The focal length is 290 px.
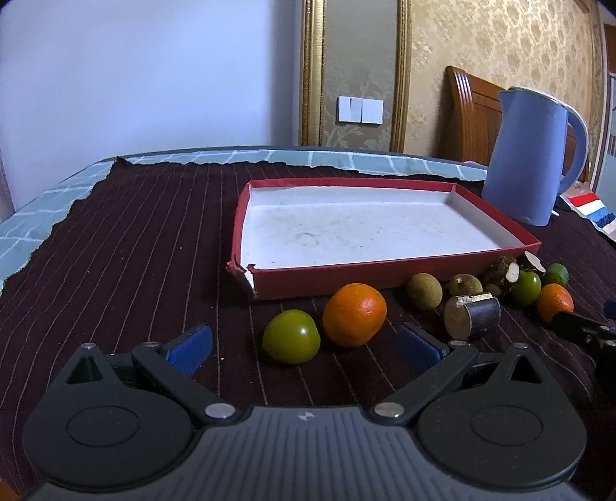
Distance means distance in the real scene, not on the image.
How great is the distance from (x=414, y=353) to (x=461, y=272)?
0.501ft

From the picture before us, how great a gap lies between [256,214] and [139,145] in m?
0.799

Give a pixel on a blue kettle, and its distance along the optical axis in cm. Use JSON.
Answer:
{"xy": [533, 154], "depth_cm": 33.5}

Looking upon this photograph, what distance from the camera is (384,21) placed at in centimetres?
72.8

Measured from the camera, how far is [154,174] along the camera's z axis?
49.2 centimetres

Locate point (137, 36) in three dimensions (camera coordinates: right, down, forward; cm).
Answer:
(-56.8, -74.2, 62.7)

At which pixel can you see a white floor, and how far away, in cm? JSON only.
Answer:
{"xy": [365, 228], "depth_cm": 31.9}

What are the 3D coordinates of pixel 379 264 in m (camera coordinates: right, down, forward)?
(0.053, 0.006, 0.205)

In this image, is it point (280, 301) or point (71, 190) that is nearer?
point (280, 301)

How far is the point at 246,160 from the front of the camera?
57.2cm

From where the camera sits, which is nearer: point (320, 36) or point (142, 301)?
point (142, 301)

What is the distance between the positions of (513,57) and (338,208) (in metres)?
1.543

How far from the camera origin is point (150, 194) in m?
0.407

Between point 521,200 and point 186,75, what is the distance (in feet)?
3.249

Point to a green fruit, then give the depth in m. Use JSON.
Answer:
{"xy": [291, 336], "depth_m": 0.158}

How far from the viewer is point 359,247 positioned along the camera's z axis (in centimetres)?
28.2

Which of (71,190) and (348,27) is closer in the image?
(71,190)

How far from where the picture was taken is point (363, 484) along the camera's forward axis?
0.038 m

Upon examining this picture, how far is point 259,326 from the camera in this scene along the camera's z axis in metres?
0.194

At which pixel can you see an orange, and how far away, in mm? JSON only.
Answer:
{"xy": [354, 314], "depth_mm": 165}

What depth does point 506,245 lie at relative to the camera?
11.55 inches
